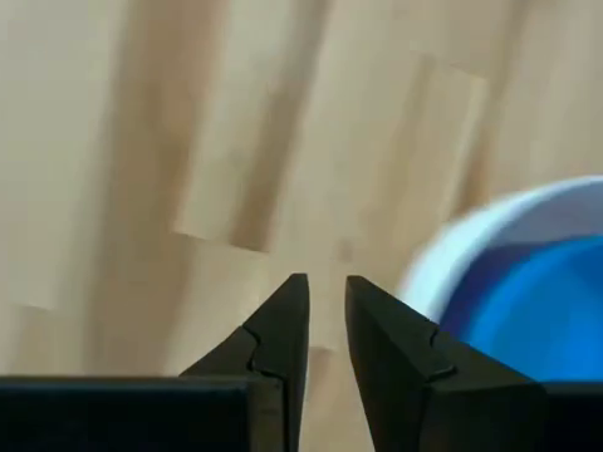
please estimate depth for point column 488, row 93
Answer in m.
0.215
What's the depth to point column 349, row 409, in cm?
21.0
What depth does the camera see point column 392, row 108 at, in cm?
20.5
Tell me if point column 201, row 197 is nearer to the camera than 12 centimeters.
No.
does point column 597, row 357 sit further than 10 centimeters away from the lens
Yes.
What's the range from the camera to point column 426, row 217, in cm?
21.2
